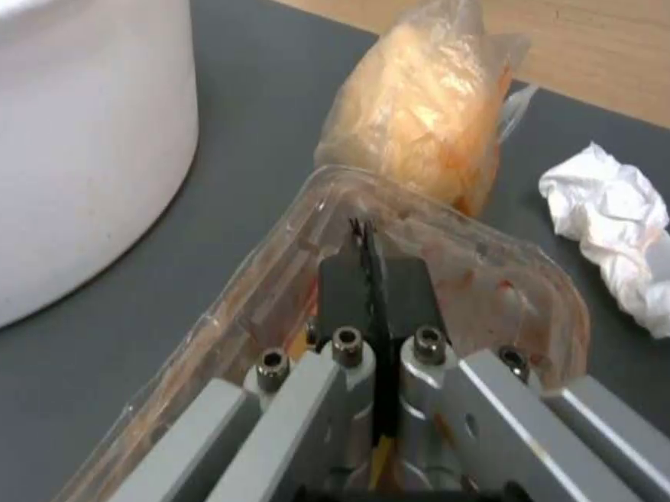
The depth of the point at (77, 316) is sixteen centimetres.
The estimated depth of the point at (226, 93) from the camera is twenty-five centimetres.
The point at (534, 294) sits deeper in the scene than the point at (265, 464), by ten centimetres.
